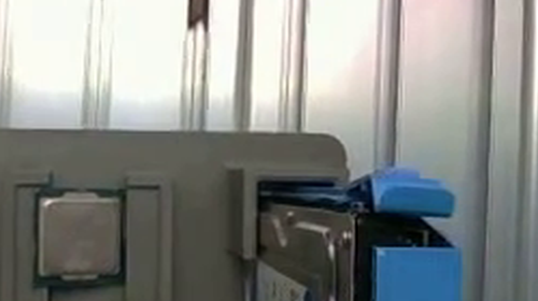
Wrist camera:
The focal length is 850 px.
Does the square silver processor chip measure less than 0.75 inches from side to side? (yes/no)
No.
